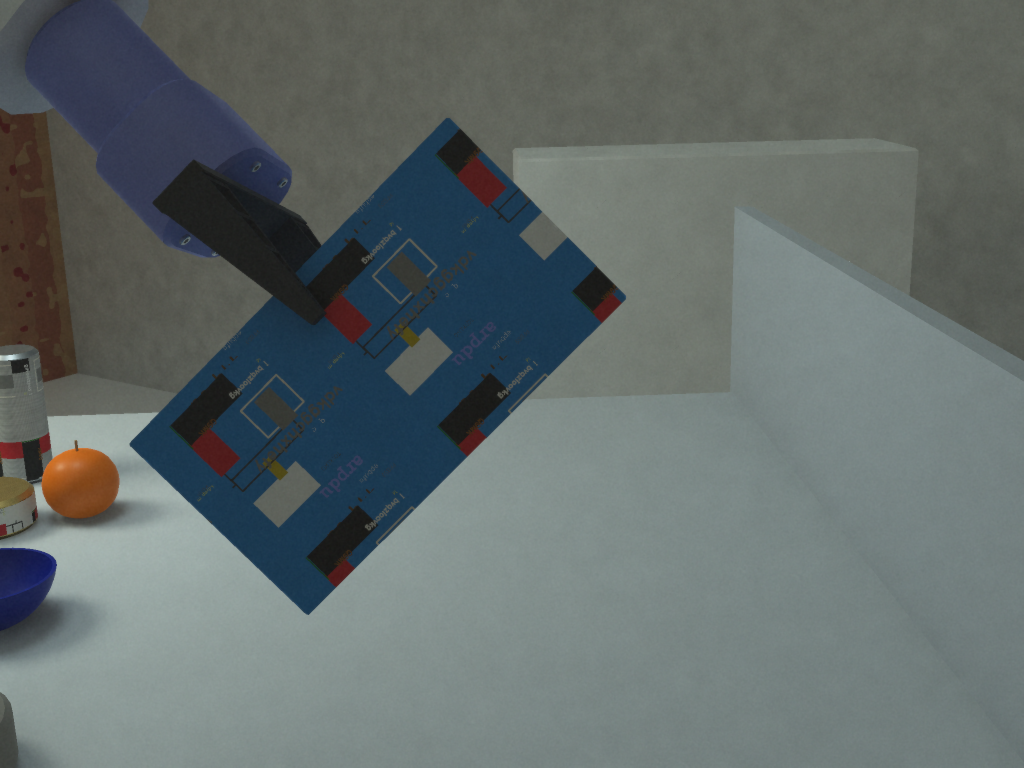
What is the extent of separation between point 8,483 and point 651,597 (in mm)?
606

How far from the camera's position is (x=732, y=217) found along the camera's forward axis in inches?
73.91

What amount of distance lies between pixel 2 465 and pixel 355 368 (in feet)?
2.958

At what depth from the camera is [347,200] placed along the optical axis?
11.855 ft

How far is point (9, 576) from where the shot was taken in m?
0.992

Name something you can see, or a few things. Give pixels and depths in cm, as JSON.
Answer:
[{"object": "box", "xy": [379, 368], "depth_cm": 46.6}]

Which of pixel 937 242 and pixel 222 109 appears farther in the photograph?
pixel 937 242

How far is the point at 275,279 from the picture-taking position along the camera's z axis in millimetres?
451

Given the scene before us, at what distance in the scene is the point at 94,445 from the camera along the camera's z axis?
136.9 centimetres

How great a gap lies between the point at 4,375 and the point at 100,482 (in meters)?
0.173

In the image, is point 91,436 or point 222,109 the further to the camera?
point 91,436

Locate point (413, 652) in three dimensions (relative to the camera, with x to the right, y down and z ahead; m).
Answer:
(-0.070, 0.192, 0.892)

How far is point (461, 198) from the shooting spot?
45.9 centimetres

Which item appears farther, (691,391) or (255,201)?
(691,391)

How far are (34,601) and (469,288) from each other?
613 mm

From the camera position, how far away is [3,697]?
0.777 m

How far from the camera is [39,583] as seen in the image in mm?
930

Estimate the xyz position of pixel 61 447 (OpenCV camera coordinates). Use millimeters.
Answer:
(-492, 69, 1365)
